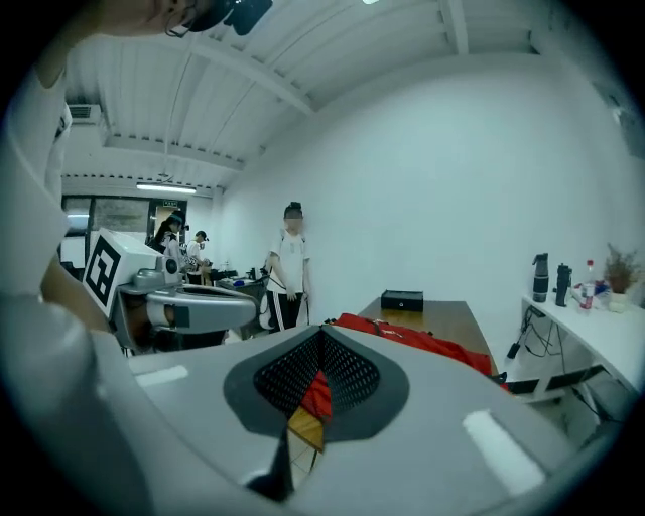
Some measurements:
**Pixel column 403, row 152 is how far from the camera? Tell me briefly.**
0.88 m from the camera.

**So which is further, the backpack at pixel column 424, row 343 or pixel column 211, row 343? Answer in a sentence.**
That's the backpack at pixel column 424, row 343.

**Seen from the camera, which is farther off, pixel column 254, row 124 or pixel column 207, row 270? Answer in a sentence.**
Pixel column 207, row 270 is farther.

**How far from the camera would you say pixel column 233, row 301 is? Tell me briefly.**
About 0.13 m.

**How much distance separates the camera from pixel column 246, row 293? Tell me briefly.**
Somewhere near 1.66 m.

**In three-dimensional space, how far apart are the backpack at pixel column 424, row 343 and pixel column 207, row 270? Tell me briefly.**
Close to 3.11 m.

